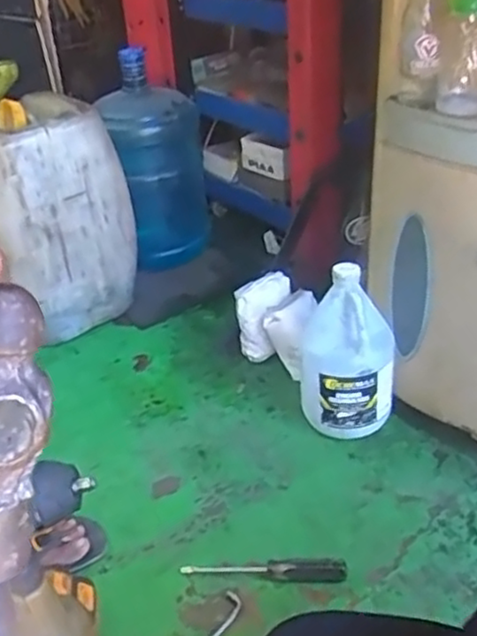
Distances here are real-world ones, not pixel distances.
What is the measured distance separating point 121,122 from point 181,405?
716 millimetres

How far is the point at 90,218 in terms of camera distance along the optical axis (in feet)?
4.554

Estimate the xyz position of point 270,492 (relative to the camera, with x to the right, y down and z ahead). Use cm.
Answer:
(5.1, 27.8, 109.4)

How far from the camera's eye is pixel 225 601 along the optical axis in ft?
3.010

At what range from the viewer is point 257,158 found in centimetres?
180.6

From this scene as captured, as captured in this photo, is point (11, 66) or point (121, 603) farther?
point (11, 66)

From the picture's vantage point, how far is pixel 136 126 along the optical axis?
1599 mm

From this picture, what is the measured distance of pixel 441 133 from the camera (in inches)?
37.53

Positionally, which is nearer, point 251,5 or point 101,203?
point 101,203

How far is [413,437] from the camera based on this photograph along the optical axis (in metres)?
1.169

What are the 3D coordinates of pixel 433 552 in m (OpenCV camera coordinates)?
(0.278, 0.334, 0.978)

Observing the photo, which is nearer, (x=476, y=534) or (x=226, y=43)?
(x=476, y=534)

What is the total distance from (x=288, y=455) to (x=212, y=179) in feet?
3.594

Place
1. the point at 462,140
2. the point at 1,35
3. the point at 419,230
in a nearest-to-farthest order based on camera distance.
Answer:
1. the point at 462,140
2. the point at 419,230
3. the point at 1,35

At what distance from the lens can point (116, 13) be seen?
1.915 meters

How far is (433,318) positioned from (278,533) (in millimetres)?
412

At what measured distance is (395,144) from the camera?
101.5cm

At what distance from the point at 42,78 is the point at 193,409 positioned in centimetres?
114.8

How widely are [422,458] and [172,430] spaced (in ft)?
1.427

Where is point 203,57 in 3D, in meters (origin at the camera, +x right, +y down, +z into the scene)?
(-0.098, -0.739, 1.927)

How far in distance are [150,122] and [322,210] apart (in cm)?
47.3

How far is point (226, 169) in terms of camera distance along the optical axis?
1958mm

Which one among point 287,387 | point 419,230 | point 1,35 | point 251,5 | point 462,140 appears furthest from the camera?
point 1,35
